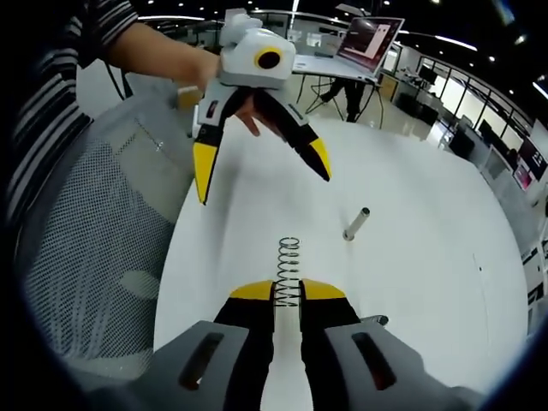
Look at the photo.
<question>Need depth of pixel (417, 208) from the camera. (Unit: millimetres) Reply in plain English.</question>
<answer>Roughly 286 millimetres.</answer>
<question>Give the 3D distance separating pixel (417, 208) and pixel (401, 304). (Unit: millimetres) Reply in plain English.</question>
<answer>Straight line: 202 millimetres.</answer>
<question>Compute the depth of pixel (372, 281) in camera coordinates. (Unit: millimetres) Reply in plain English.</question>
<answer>About 195 millimetres.</answer>
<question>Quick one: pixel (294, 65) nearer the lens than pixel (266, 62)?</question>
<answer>no</answer>
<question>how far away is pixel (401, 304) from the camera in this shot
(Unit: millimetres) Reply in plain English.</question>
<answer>Depth: 171 millimetres.</answer>
